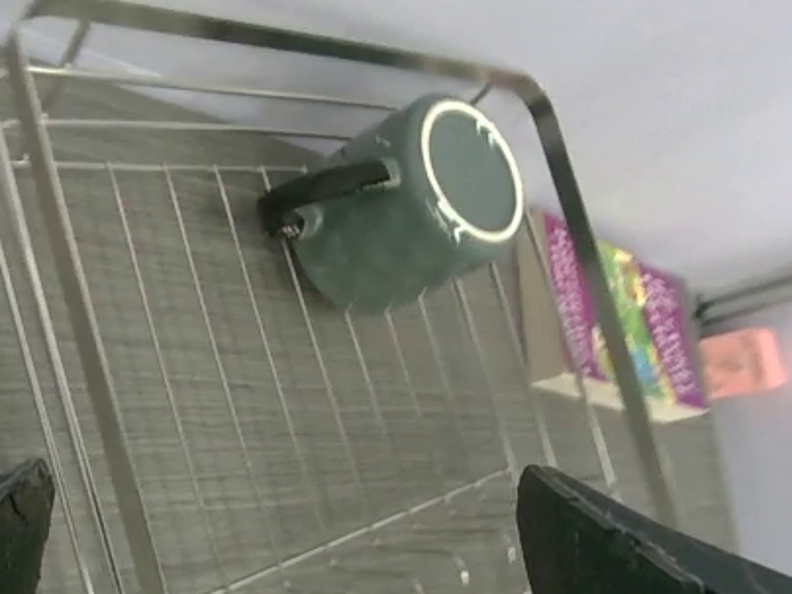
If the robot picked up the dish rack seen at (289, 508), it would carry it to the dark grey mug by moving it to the right in the frame.
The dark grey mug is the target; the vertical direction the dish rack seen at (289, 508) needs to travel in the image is up.
